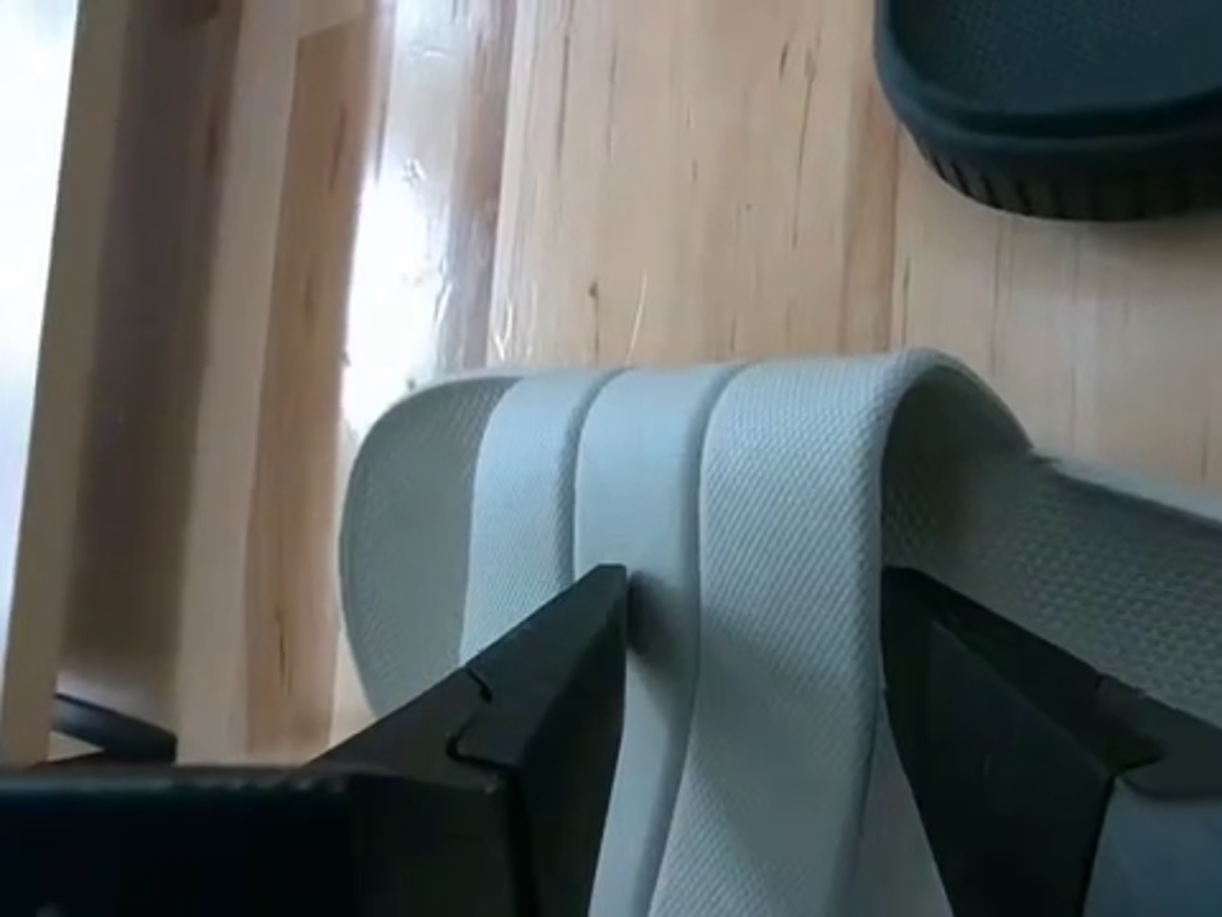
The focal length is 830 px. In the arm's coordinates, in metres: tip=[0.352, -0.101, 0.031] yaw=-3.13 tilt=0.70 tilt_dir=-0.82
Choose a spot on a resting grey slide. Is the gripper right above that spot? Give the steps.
Resting grey slide: at (765, 480)
Spot straight below the gripper: (769, 609)
Gap right in the picture: about 0.004 m
Gap up in the picture: about 0.016 m
Picture right, in the arm's axes = (cos(yaw), sin(yaw)) = (cos(-3.13), sin(-3.13)) = (-1.000, -0.012)
Picture up, in the arm's axes = (-sin(yaw), cos(yaw)) = (0.012, -1.000)
Move = gap right * picture right + gap up * picture up = 0.004 * (-1.000, -0.012) + 0.016 * (0.012, -1.000) = (-0.004, -0.016) m
Goal = tip + move = (0.352, -0.101) + (-0.004, -0.016) = (0.348, -0.117) m
Distance to move = sqrt((-0.004)^2 + (-0.016)^2) = 0.016 m
Lined up (within 0.02 m)? 0.016 < 0.02, so yes
